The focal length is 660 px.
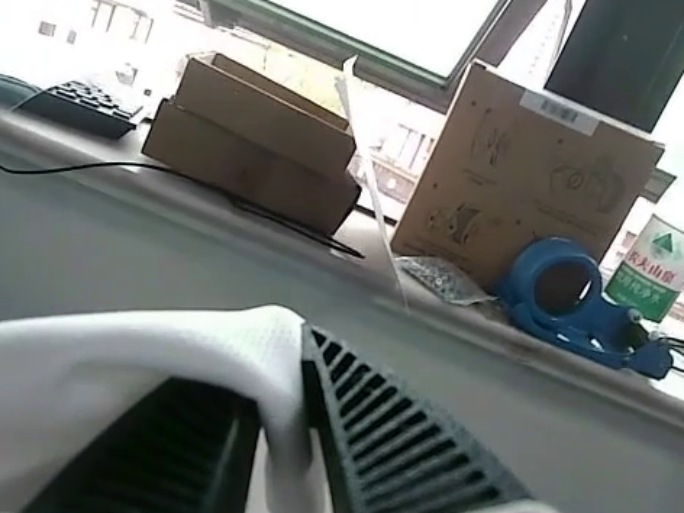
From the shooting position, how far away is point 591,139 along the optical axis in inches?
24.17

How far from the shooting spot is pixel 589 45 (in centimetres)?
65.7

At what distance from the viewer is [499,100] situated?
0.62 m

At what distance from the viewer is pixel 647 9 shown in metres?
0.64

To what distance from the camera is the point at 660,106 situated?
65.4 cm

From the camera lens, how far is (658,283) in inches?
26.87

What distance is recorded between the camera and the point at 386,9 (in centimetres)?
91.9

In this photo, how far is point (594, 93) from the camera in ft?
2.18

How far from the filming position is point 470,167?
0.64 m
